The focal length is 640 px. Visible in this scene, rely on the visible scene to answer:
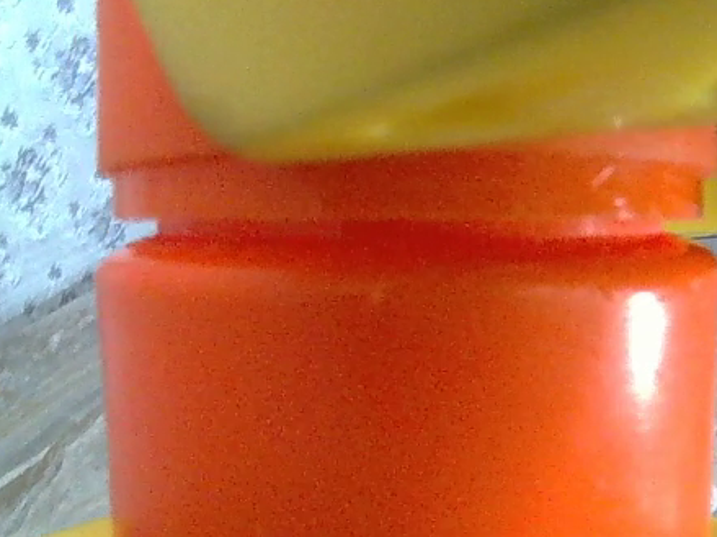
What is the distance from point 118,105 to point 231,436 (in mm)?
27

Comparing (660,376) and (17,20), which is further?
(17,20)

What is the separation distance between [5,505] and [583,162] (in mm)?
424

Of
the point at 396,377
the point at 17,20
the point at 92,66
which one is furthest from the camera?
the point at 92,66

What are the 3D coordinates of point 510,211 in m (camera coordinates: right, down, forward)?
(0.011, -0.004, 0.045)

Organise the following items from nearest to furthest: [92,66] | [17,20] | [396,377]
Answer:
[396,377] → [17,20] → [92,66]

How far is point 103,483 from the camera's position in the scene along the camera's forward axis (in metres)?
0.393

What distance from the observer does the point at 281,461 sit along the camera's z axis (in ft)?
0.150

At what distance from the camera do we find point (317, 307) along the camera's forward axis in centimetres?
4.4

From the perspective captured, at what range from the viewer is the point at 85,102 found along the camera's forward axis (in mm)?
496

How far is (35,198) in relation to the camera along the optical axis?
0.491m

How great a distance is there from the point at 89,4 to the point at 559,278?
1.670 ft

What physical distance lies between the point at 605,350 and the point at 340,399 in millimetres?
19

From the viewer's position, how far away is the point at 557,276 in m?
0.043

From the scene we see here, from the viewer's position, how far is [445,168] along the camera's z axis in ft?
0.146

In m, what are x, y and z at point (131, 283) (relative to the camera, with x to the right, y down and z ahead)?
(-0.017, 0.001, 0.050)

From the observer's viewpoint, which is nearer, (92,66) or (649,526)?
(649,526)

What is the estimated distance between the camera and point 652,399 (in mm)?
46

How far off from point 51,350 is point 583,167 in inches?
19.69

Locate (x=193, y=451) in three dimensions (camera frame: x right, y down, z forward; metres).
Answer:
(-0.012, 0.014, 0.048)

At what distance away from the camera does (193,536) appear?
0.049 metres

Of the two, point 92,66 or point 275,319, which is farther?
point 92,66

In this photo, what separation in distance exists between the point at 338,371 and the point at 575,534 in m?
0.021
